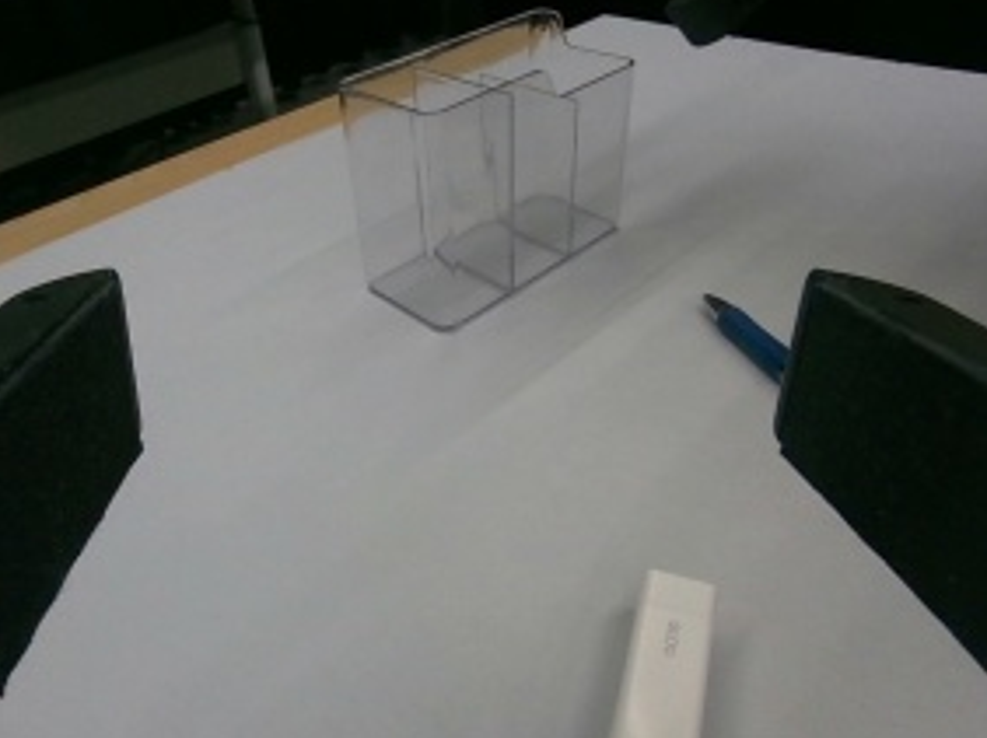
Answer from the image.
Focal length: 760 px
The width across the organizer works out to 13 centimeters.
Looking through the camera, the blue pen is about 31 centimeters away.
